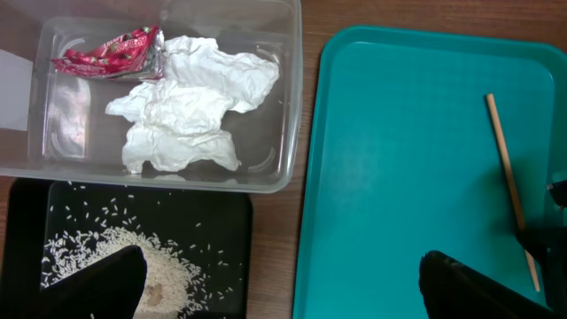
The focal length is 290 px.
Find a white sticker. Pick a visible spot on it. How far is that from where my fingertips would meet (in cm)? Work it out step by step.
Where the fingertips would meet: at (281, 262), depth ~ 9.5 cm
White sticker: at (13, 89), depth ~ 30.7 cm
Forward = object depth - fingertip depth = 30.7 - 9.5 = 21.2 cm
Right of the fingertips ~ -29.0 cm
Down from the fingertips ~ -11.1 cm
Distance = sqrt(forward**2 + right**2 + down**2) = sqrt(21.2**2 + (-29.0)**2 + (-11.1)**2) = 37.6 cm
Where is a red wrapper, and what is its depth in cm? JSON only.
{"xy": [112, 51], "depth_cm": 32.0}
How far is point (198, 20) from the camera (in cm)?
33.4
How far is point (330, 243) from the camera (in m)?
0.35
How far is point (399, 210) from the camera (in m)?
0.35
